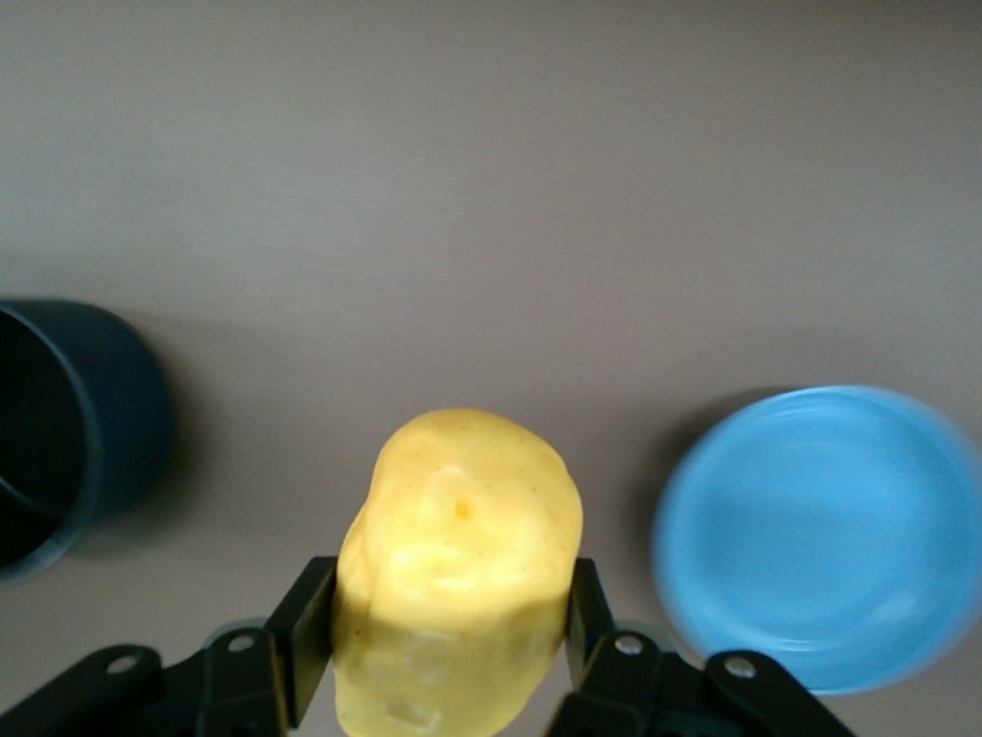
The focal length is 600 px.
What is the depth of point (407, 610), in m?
0.126
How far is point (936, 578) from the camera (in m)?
0.375
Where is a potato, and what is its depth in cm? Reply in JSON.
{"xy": [462, 541], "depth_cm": 12.9}
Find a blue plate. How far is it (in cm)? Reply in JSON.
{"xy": [817, 533], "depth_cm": 38.5}
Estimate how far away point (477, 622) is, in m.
0.125
